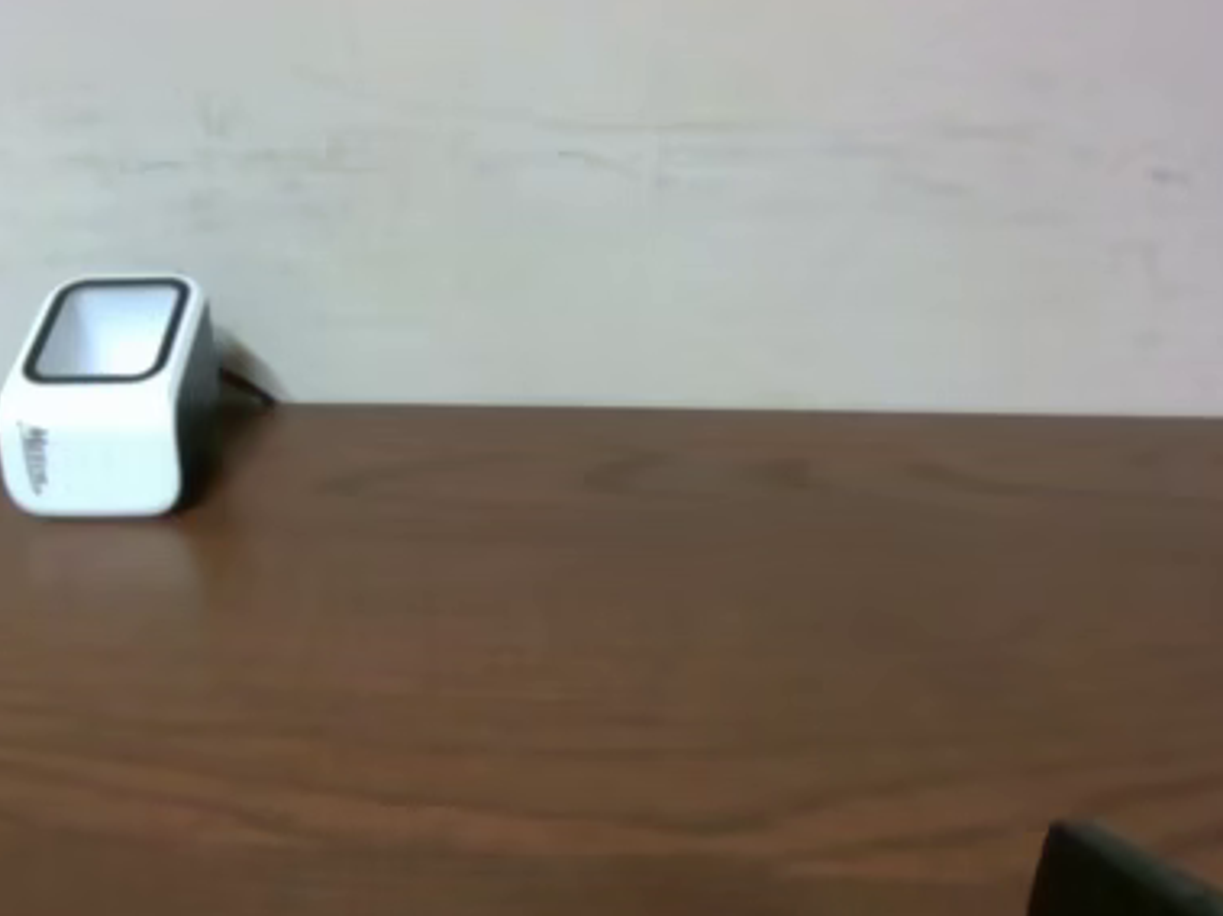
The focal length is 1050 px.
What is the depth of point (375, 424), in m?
0.599
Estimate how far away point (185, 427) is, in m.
0.504
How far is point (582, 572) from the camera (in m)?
0.455
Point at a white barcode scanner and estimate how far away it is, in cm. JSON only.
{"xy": [104, 411], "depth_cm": 48.1}
